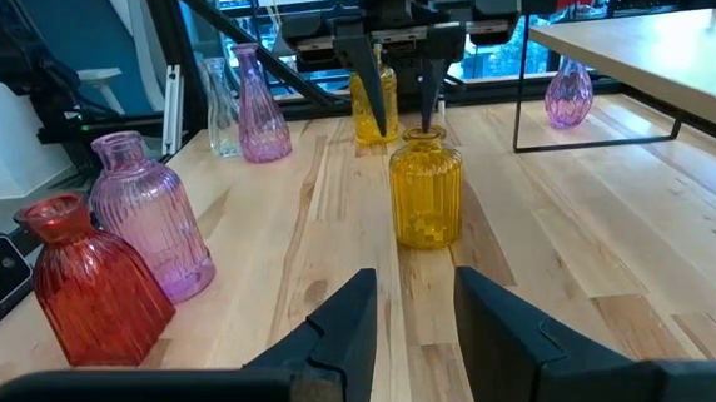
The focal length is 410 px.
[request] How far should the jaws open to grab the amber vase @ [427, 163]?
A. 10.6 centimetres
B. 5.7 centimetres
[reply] B.
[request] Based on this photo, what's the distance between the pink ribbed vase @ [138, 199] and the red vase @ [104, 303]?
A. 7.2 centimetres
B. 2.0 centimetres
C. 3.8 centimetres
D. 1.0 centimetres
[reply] A.
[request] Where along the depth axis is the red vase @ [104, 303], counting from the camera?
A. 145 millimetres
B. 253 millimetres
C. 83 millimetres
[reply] B.
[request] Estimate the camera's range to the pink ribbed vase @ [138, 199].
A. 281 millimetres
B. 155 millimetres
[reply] A.
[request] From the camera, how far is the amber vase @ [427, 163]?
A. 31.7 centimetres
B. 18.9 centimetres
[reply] A.
